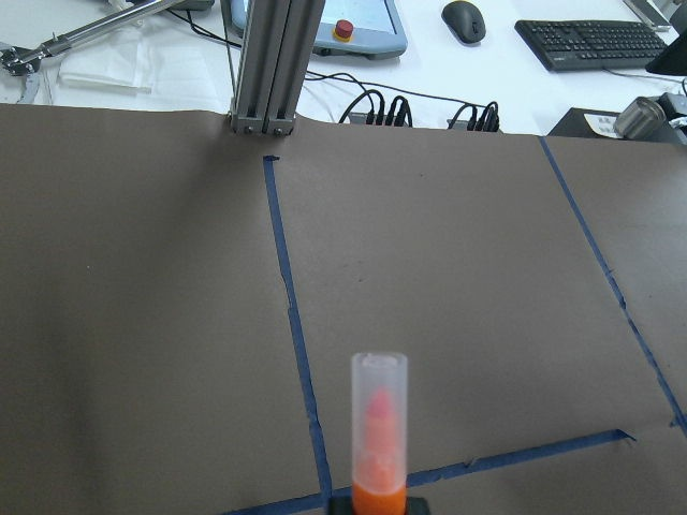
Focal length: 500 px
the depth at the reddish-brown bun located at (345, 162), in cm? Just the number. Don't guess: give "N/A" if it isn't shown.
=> N/A
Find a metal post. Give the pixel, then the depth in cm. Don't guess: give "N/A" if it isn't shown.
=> (266, 64), 47.5 centimetres
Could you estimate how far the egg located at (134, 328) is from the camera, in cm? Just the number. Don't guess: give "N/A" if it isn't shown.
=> N/A
